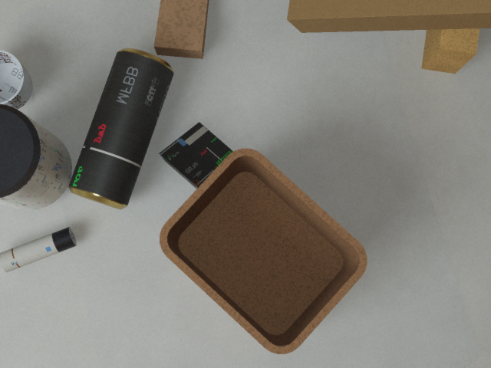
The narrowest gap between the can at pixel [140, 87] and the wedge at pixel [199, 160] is 14 mm.
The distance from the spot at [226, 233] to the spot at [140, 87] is 149 mm.
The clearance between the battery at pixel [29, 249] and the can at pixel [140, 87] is 29 mm.
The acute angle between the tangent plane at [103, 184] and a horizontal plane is 15 deg.
